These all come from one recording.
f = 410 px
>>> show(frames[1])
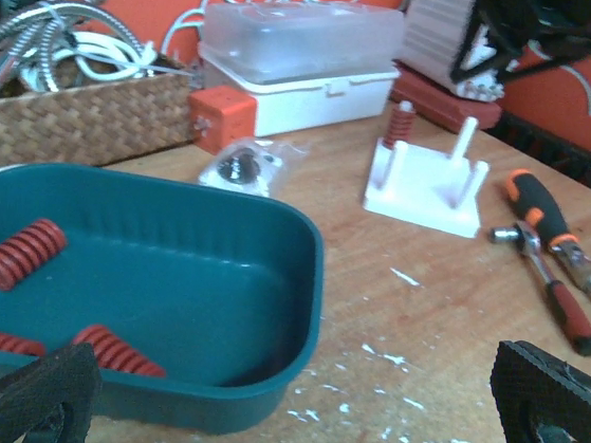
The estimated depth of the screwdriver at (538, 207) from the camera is 17.4 inches.
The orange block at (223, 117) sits 17.6 inches from the camera.
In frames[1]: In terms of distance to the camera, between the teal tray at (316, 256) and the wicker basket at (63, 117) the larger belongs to the wicker basket.
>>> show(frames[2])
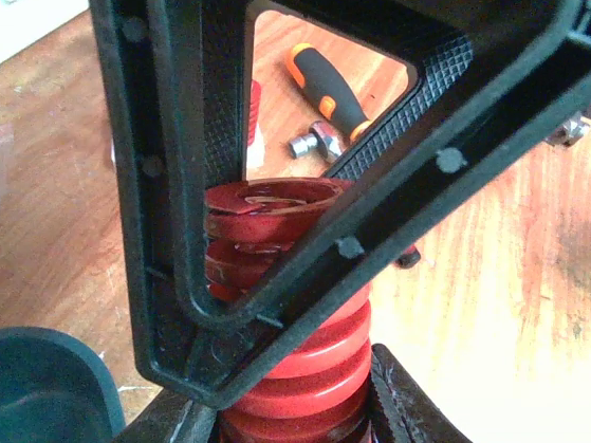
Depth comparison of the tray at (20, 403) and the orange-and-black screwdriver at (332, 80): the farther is the orange-and-black screwdriver.
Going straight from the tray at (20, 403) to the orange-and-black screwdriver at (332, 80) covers 13.3 inches.
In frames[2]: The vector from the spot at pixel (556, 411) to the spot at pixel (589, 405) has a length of 1.1 inches.
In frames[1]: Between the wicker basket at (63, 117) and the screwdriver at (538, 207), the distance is 19.0 inches.
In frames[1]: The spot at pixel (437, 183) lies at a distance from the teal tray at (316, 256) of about 10.4 inches.
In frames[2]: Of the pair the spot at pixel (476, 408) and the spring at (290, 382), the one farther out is the spot at pixel (476, 408).
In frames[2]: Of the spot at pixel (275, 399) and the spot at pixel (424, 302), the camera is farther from the spot at pixel (424, 302).
